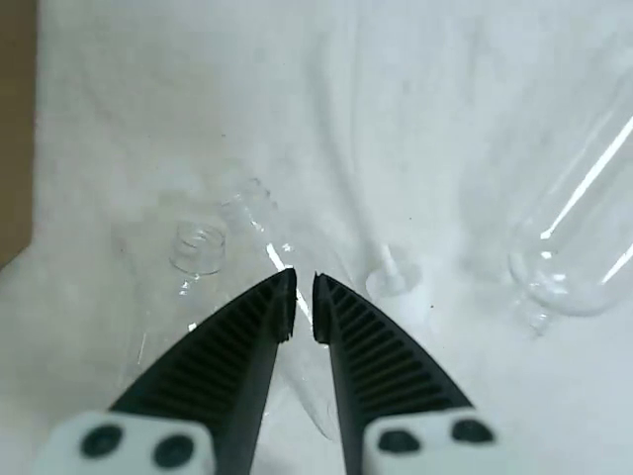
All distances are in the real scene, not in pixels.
**Question:** What is the direct line distance between the spot at pixel 382,182 and the spot at pixel 584,249? No need to be exact. Write numbers in words.
**Answer:** eighty-seven millimetres

**Question:** Give me the range from the camera to the spot at pixel 382,182. No need to be exact. Write numbers in words.
**Answer:** one hundred seventy-two millimetres

**Question:** Quick one: depth of the spot at pixel 170,140? No need to be exact. Write numbers in words.
**Answer:** one hundred sixty-eight millimetres

**Question:** Distance, the spot at pixel 440,123 to the spot at pixel 447,76? No need to be exact. Write numbers in words.
**Answer:** sixteen millimetres

**Question:** which is nearer, the spot at pixel 241,355 or the spot at pixel 440,123
**Answer:** the spot at pixel 241,355

